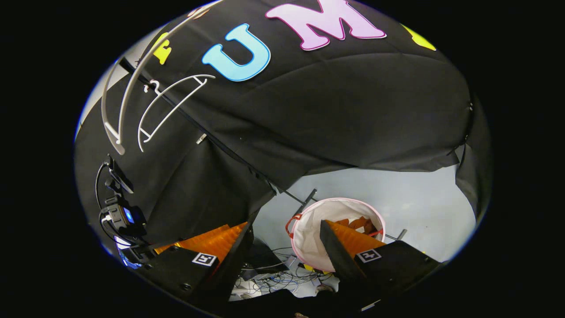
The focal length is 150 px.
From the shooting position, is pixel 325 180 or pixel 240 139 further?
pixel 325 180

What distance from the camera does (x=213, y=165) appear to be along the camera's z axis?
37.74 inches

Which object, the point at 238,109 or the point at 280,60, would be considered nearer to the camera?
the point at 280,60

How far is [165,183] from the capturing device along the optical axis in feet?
2.189

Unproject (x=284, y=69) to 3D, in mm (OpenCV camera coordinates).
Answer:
(5, -403, 425)

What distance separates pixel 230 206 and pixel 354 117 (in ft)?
3.929

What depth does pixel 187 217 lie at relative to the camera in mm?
838

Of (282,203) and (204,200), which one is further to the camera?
(282,203)

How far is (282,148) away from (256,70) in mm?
610

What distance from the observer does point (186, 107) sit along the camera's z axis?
66.6cm

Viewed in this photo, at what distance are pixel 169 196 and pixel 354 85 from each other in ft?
4.101

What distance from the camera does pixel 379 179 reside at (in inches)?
33.42

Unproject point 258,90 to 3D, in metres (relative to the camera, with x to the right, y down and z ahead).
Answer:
(-0.111, -0.366, 0.547)

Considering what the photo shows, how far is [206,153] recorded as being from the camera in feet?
2.959

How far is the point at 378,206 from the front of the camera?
2.456 ft

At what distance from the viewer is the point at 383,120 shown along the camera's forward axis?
500mm

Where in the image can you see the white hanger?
[170, 108]

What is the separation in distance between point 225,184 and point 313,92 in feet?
3.188
